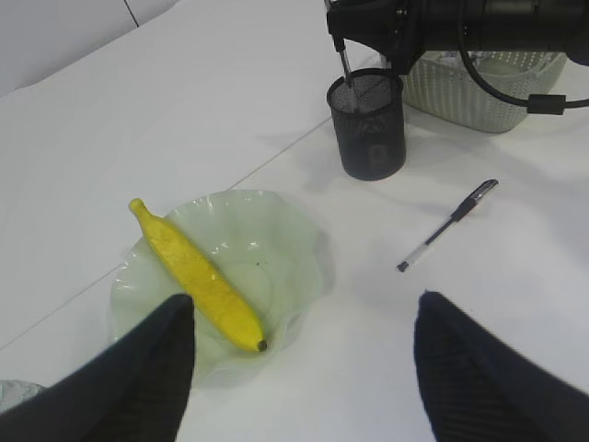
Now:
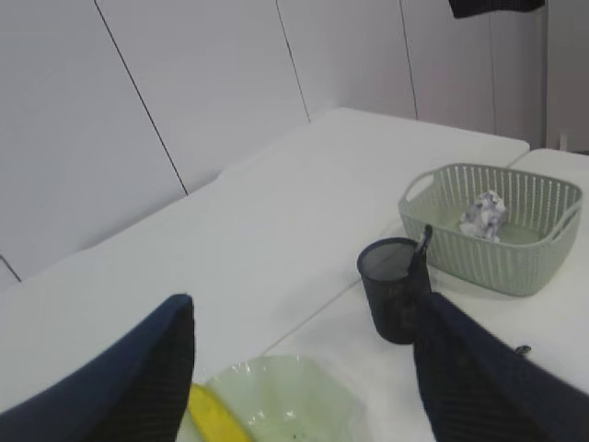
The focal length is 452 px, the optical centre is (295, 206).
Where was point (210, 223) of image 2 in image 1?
[166, 57]
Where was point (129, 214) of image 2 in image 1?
[73, 45]
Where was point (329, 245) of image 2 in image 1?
[298, 82]
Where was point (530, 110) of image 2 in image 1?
out of view
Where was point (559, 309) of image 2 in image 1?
[530, 146]
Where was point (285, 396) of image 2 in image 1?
[248, 229]
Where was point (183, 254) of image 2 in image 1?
[137, 91]
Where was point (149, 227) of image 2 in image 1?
[97, 61]
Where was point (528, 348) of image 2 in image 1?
[495, 182]
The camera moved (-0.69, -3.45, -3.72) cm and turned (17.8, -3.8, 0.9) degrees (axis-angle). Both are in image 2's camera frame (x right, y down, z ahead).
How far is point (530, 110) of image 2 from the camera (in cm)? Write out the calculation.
Match in image 1: out of view, so can't triangulate
Depth ≈ 195.2 cm
